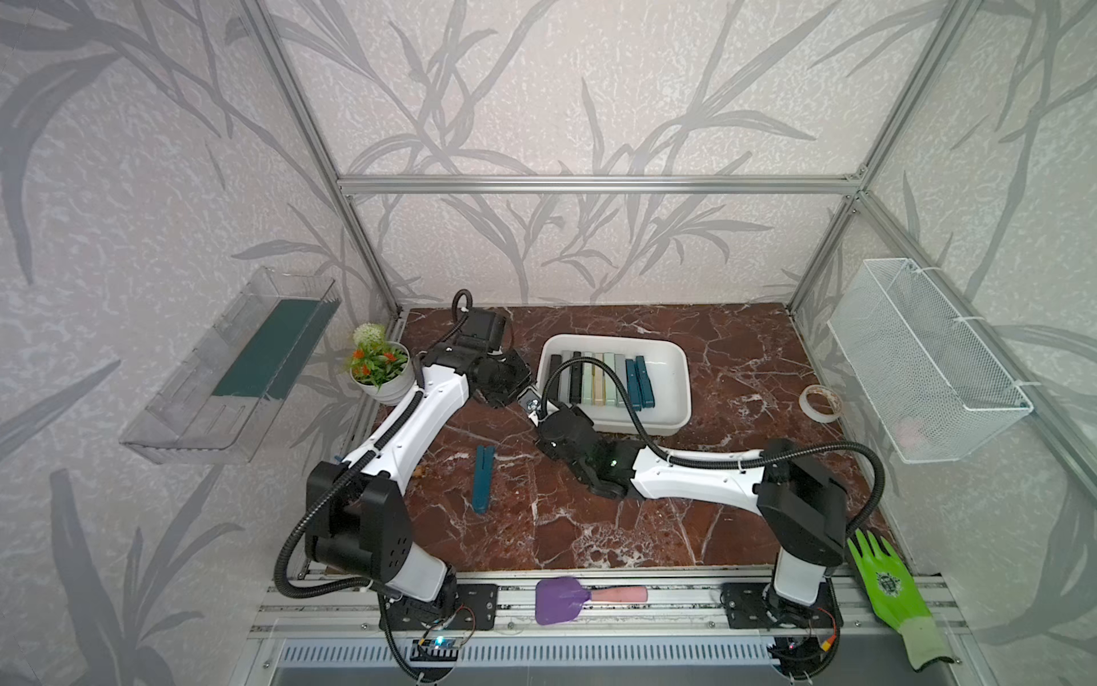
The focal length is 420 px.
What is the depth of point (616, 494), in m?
0.601
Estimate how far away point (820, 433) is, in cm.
98.0
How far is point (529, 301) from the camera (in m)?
1.258
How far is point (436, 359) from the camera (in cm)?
59.1
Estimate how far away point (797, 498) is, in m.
0.458
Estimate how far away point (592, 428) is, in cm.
62.5
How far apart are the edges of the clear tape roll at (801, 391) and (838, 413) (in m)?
0.099
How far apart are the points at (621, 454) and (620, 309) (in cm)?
66.5
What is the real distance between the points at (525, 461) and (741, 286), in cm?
79.3
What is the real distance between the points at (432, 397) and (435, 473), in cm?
44.9
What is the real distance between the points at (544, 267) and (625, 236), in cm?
24.0
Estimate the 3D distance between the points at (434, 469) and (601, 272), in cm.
66.3
